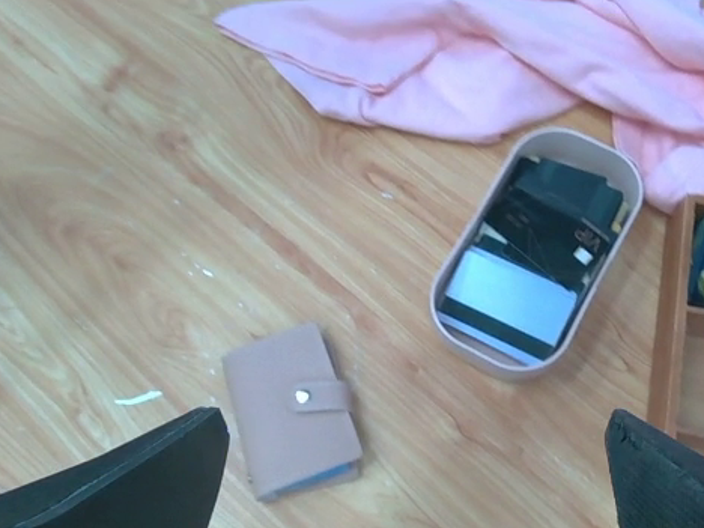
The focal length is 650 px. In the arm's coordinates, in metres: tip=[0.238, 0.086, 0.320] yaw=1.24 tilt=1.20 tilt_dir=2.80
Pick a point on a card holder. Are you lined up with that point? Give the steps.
Card holder: at (288, 393)
Going straight down, the gripper lands at: (417, 515)
Error right in the image ≈ -0.089 m
Error up in the image ≈ 0.080 m
Image right, in the arm's axes = (cos(yaw), sin(yaw)) = (cos(1.24), sin(1.24)) = (0.325, 0.946)
Image up, in the arm's axes = (-sin(yaw), cos(yaw)) = (-0.946, 0.325)
Move = error right × image right + error up × image up = -0.089 × (0.325, 0.946) + 0.080 × (-0.946, 0.325) = (-0.105, -0.058) m
New position = tip + move = (0.238, 0.086) + (-0.105, -0.058) = (0.133, 0.028) m
Distance to move = √((-0.105)² + (-0.058)²) = 0.120 m
Lined up (within 0.02 m)? 0.120 ≥ 0.02, so no
